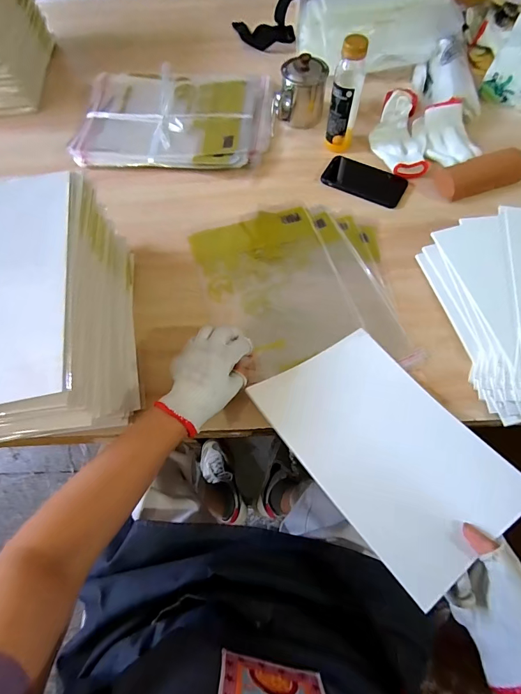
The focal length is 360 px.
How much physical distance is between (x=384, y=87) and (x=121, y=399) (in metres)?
0.841

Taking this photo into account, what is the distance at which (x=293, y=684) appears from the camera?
0.271 metres

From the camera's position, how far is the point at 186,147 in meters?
0.690

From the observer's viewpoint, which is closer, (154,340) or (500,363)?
(500,363)

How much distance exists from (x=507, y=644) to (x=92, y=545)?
0.385 m

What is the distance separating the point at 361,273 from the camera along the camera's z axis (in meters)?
0.584

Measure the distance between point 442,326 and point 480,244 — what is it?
128 mm

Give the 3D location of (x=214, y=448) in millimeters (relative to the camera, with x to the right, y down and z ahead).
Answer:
(-128, 280, 995)

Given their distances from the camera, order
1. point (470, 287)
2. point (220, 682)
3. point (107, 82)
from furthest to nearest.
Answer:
point (107, 82)
point (470, 287)
point (220, 682)

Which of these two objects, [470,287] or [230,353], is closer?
[230,353]

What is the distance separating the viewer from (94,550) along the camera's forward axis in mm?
341

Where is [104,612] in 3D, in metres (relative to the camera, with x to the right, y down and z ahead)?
(-0.186, 0.316, 0.427)

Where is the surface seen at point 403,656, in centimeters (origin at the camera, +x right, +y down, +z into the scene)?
(17.2, 37.4, 43.3)

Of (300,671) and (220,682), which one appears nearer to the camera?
(220,682)

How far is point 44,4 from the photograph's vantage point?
32.52 inches

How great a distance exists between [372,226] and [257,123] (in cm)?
32.9

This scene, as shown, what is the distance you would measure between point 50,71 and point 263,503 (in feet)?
3.712

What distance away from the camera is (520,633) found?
12.45 inches

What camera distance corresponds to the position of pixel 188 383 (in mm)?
437

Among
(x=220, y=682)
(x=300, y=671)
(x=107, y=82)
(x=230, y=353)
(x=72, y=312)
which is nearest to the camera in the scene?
(x=220, y=682)

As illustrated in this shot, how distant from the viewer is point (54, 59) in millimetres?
834

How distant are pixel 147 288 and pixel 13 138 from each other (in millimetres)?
518

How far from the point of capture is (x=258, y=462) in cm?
99.4
